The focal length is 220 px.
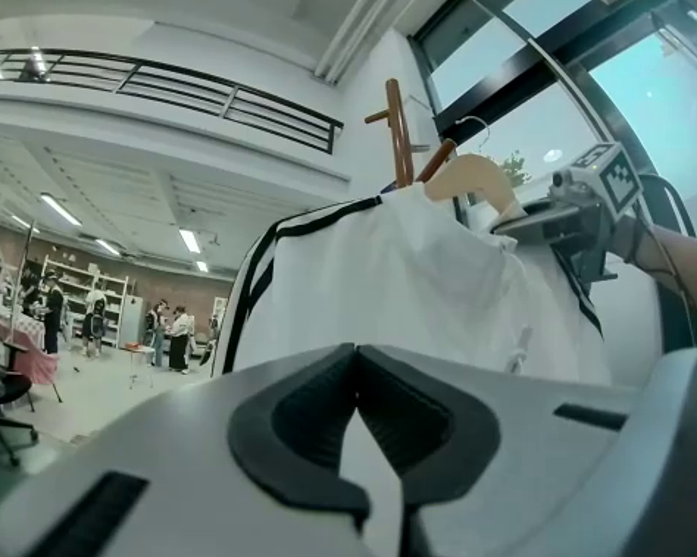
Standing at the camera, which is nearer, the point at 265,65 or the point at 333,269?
the point at 333,269

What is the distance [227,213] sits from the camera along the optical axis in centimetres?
305.4

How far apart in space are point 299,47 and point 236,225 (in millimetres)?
3116

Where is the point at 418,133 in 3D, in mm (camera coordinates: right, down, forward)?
(500, -1021, 1313)

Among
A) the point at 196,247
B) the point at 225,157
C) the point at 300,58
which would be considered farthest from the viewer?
the point at 196,247

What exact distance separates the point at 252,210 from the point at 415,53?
3.038m

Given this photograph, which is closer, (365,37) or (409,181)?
(409,181)

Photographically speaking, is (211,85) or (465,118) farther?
(211,85)

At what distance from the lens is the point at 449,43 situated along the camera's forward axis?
1.443 m

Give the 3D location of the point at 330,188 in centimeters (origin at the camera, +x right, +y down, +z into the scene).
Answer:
(-19.7, -92.6, 216.5)

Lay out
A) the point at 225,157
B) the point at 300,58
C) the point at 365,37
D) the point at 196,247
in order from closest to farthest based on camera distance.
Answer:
the point at 225,157, the point at 365,37, the point at 300,58, the point at 196,247

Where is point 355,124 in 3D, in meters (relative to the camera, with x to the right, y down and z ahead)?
(0.071, -1.848, 2.261)

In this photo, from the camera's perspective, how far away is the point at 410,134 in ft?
4.473

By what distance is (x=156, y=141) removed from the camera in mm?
1344

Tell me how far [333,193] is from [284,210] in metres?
1.123

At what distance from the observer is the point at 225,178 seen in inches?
69.99

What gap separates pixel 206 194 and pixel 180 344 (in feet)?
13.528

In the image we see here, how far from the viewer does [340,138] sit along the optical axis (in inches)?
101.50

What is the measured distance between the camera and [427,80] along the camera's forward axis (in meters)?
1.633

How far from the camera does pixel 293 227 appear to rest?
207 millimetres

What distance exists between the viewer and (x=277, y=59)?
2.374 meters

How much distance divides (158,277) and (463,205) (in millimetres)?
6811

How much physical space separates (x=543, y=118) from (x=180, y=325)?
273.36 inches
